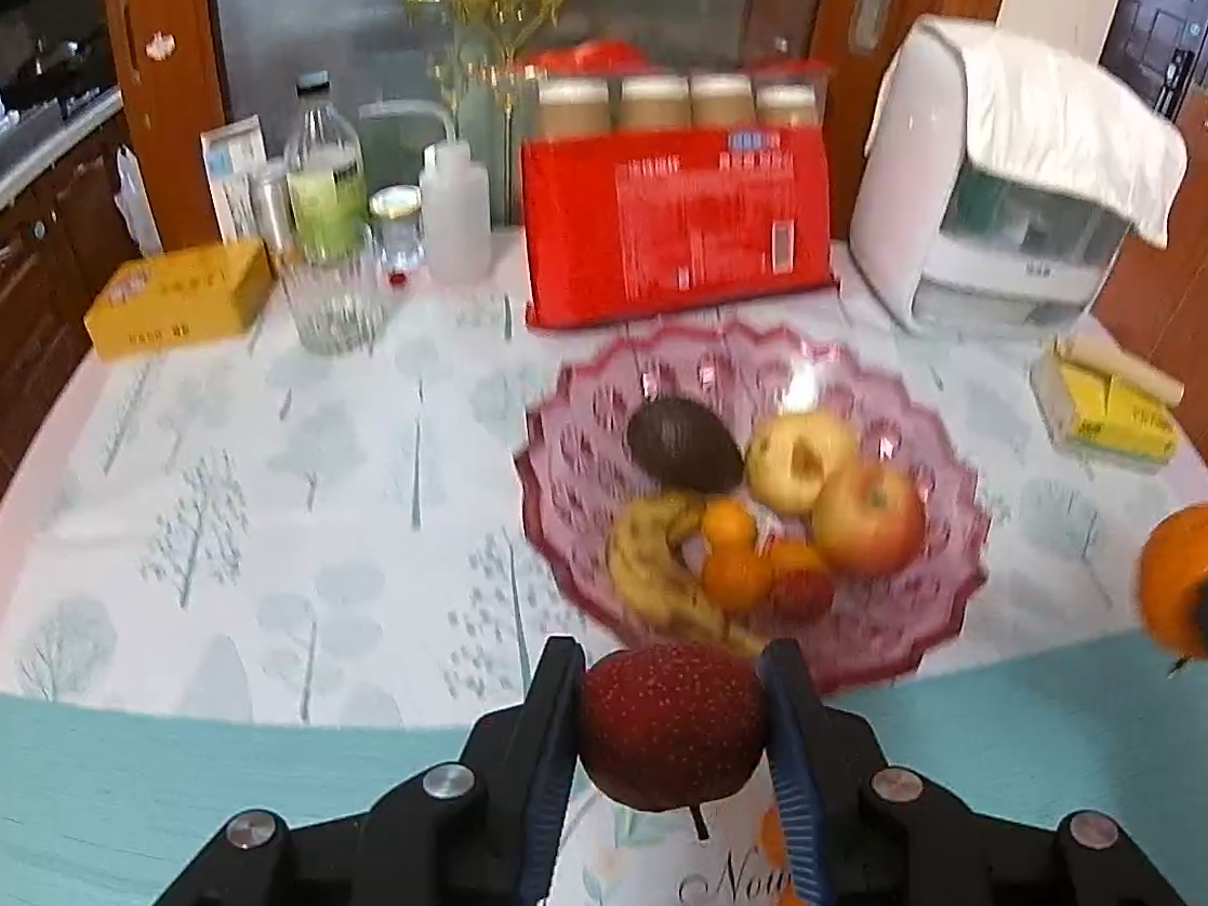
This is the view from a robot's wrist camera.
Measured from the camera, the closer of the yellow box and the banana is the banana.
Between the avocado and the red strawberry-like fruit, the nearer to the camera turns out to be the red strawberry-like fruit.
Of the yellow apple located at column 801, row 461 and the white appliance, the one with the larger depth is the white appliance.
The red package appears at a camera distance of 50.8 centimetres.
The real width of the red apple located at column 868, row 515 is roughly 7.0 centimetres.
